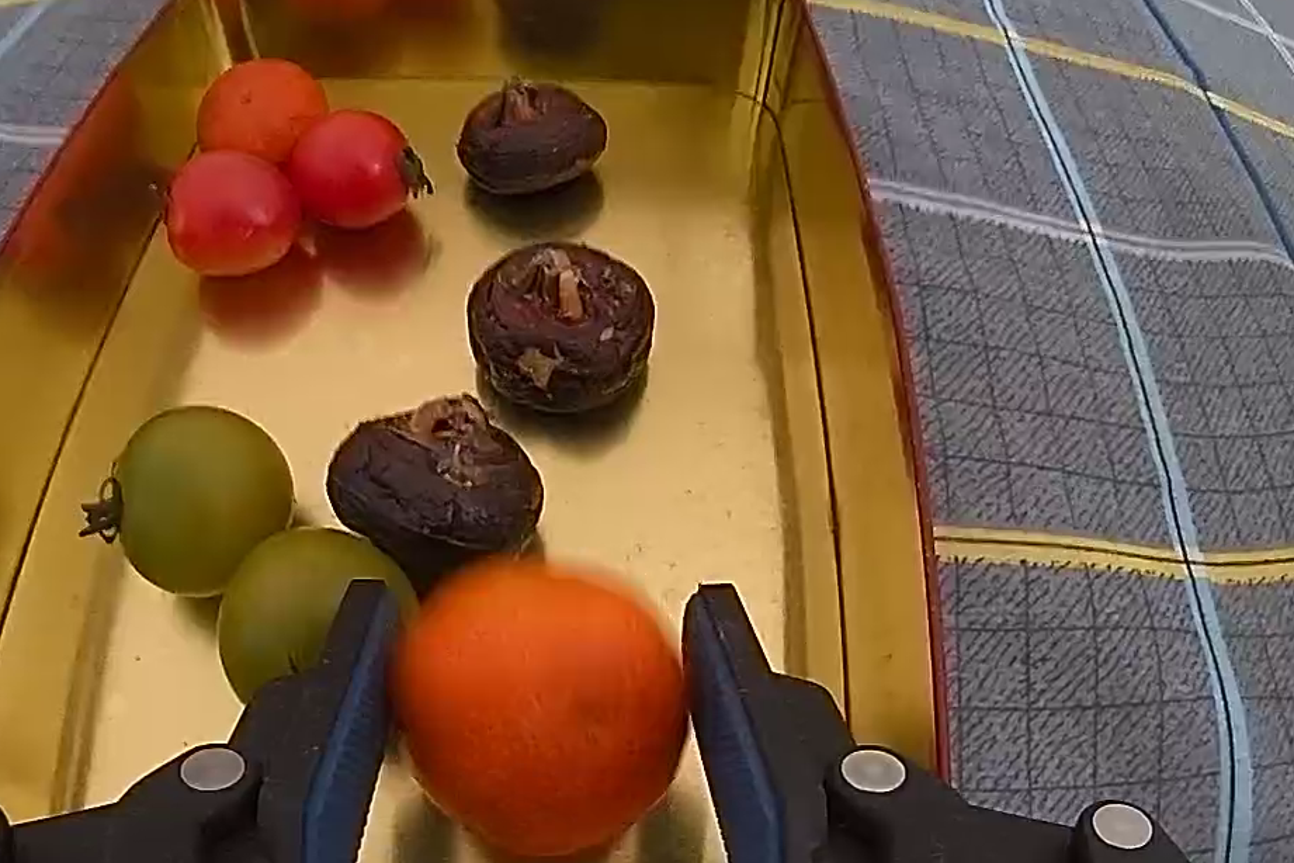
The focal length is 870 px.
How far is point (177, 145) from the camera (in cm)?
22.7
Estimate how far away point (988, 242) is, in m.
0.22
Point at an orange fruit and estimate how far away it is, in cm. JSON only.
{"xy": [536, 688], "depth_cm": 9.0}
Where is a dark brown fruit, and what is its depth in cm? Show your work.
Pixel: (559, 312)
Endpoints: (468, 327), (652, 327)
Apparent span = 652 − 468 = 184 px
Real span ≈ 3.8 cm
Distance from the camera = focal length × real span / apparent span = 870 × 3.8 / 184 = 18.0 cm
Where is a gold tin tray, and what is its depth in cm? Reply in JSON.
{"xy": [13, 668], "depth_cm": 15.3}
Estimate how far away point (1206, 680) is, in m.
0.14
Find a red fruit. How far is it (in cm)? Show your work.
Pixel: (357, 173)
Endpoints: (303, 204), (402, 136)
Apparent span = √((402 − 303)² + (204 − 136)²) = 120 px
Real span ≈ 2.9 cm
Distance from the camera = focal length × real span / apparent span = 870 × 2.9 / 120 = 21.0 cm
